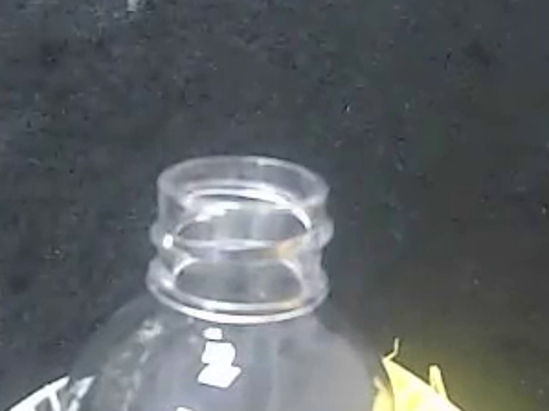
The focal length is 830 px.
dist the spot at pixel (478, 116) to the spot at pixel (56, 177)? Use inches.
Measured point to point, the spot at pixel (478, 116) and the spot at pixel (56, 177) are 4.9 in apart.

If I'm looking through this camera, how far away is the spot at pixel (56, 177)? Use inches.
Relative to the camera, the spot at pixel (56, 177) sits at a depth of 8.7 in.

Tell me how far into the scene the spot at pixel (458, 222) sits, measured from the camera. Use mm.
The spot at pixel (458, 222) is at a depth of 227 mm.

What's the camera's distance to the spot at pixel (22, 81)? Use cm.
The distance from the camera to the spot at pixel (22, 81) is 24.1 cm.

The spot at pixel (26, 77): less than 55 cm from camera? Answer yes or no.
Yes

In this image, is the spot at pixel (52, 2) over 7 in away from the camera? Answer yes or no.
Yes

